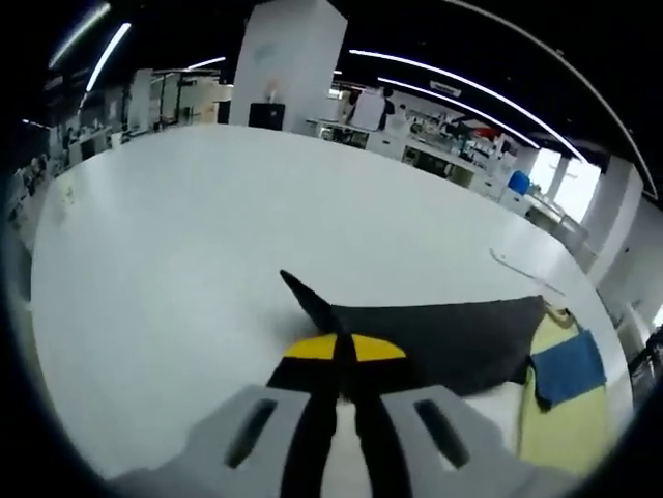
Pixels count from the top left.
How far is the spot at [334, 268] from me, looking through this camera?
Roughly 10.3in.
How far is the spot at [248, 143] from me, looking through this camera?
Roughly 28.2in.
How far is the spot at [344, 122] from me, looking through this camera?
Roughly 86.0in.
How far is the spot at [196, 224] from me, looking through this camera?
Roughly 10.6in.
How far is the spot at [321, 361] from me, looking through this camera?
Roughly 3.3in.
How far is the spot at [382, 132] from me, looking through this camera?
Roughly 82.4in.
